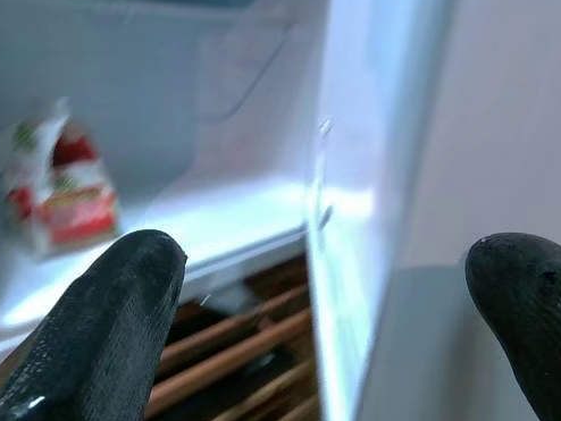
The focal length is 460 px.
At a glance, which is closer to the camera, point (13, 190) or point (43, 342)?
point (43, 342)

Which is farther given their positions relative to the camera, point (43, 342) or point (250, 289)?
point (250, 289)

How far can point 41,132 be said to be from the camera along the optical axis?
0.334 metres

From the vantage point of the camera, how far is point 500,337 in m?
0.091

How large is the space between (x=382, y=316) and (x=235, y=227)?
0.340 metres

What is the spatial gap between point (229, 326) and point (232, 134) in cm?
28.4

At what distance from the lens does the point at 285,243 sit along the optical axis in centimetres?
45.1

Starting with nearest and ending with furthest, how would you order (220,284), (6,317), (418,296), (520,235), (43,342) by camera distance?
(43,342) → (520,235) → (418,296) → (6,317) → (220,284)

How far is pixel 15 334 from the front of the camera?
11.58 inches

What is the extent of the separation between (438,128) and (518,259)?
0.035m

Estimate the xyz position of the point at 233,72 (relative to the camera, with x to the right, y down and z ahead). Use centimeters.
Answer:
(-5.6, -16.5, 55.2)

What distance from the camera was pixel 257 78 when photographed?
55.5cm

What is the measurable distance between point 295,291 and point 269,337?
64mm

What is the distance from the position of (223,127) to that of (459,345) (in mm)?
495

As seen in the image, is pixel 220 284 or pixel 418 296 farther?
pixel 220 284

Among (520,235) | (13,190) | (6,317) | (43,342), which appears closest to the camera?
(43,342)

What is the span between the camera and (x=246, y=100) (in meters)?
0.569

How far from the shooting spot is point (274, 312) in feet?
1.294

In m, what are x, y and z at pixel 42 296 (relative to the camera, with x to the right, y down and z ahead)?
(-0.161, 0.058, 0.314)

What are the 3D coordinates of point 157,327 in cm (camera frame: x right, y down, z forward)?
(-2.3, 2.2, 8.6)

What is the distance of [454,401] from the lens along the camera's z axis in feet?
0.373

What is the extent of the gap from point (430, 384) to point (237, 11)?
503mm

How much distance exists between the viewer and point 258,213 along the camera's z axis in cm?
47.7
